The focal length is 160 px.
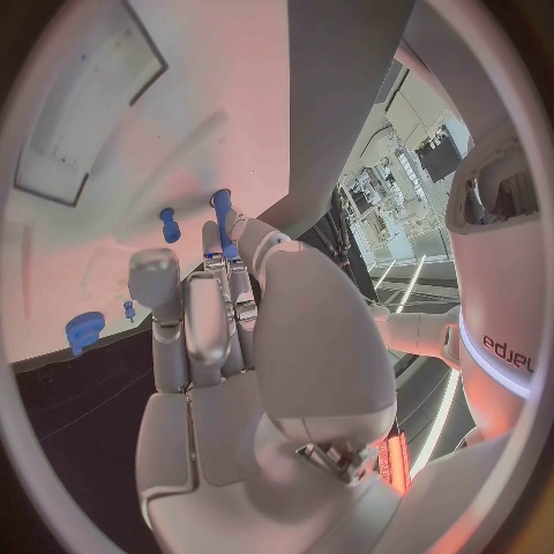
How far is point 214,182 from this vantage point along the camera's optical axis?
0.388ft

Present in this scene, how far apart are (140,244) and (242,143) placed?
0.112 metres

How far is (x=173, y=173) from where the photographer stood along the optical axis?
0.084m

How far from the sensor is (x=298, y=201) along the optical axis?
0.293 meters

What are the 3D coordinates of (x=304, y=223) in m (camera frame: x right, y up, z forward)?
(0.103, 0.136, 0.487)

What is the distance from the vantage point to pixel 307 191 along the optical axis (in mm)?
274

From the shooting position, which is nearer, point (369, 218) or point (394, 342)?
point (394, 342)

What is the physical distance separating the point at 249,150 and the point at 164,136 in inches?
2.81

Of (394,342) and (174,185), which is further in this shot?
(394,342)

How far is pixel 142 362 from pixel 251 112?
96.3cm

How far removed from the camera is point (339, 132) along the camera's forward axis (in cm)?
15.9

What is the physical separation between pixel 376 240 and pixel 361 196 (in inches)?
33.76

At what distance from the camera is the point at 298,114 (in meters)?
0.108

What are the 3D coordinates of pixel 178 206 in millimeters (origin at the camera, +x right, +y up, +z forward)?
(-76, 46, 109)

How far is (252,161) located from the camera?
0.127 m

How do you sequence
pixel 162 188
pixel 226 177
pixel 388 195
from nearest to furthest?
pixel 162 188 → pixel 226 177 → pixel 388 195

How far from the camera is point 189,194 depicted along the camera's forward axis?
4.27 inches

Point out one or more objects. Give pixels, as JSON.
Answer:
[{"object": "blue peg", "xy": [222, 218]}, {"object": "gear", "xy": [83, 332]}, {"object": "board", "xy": [105, 230]}]
